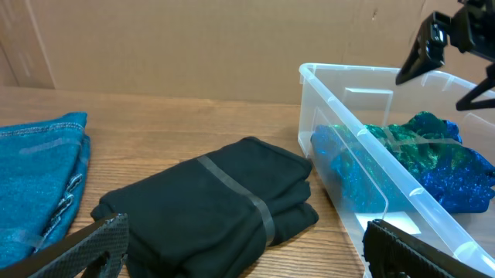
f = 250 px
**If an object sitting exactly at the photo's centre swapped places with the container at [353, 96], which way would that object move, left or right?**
right

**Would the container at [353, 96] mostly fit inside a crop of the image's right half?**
yes

